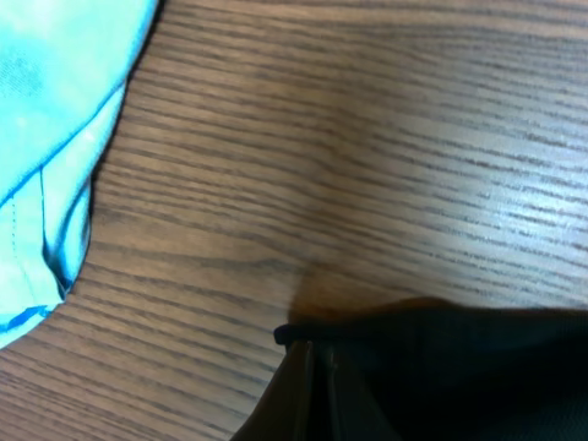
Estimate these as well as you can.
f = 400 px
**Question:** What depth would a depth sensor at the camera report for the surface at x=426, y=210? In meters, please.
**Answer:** About 0.126 m.

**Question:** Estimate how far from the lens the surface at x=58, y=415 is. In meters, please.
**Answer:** About 0.174 m.

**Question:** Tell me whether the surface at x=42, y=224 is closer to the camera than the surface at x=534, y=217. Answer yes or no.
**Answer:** No.

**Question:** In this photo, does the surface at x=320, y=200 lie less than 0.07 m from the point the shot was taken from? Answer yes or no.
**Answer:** No.

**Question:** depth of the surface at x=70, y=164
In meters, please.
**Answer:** About 0.148 m.

